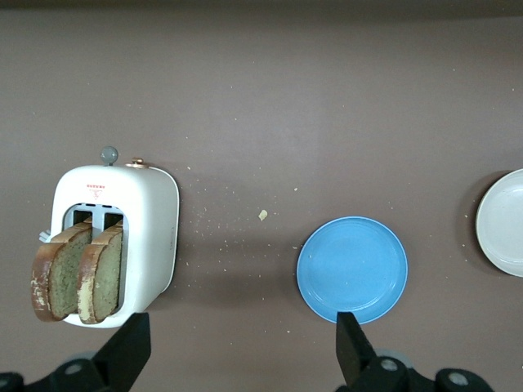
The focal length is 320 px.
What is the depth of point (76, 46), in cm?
55.7
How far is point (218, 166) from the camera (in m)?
0.573
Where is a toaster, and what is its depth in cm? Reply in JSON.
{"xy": [136, 193], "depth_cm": 41.8}
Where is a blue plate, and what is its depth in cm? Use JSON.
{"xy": [353, 269], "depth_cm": 58.0}
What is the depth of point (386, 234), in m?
0.566
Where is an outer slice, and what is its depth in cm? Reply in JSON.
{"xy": [99, 277], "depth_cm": 36.6}
